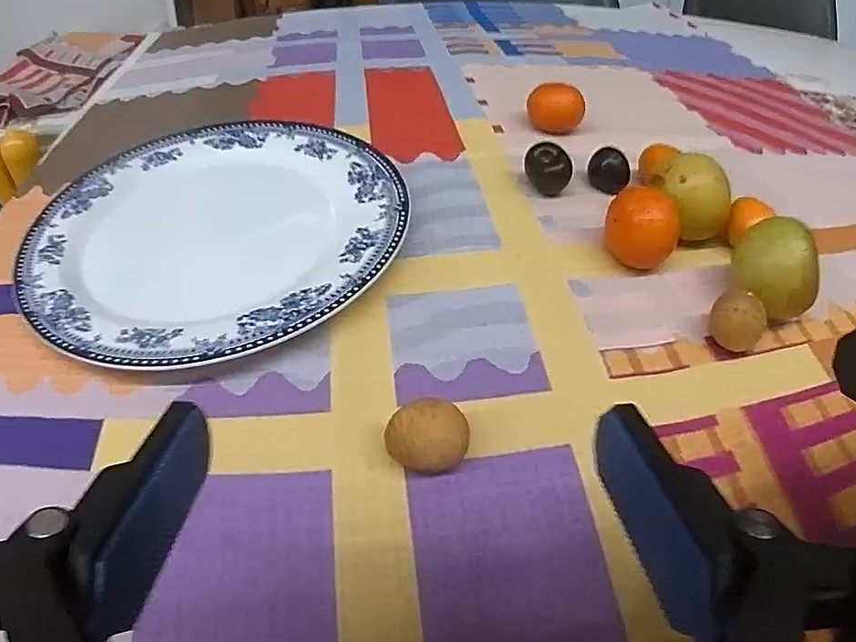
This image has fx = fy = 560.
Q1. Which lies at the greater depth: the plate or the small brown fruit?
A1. Of the plate and the small brown fruit, the more remote from the camera is the plate.

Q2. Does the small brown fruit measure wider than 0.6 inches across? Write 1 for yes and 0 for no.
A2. 1

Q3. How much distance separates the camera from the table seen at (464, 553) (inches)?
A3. In camera coordinates, the table has a depth of 6.3 inches.

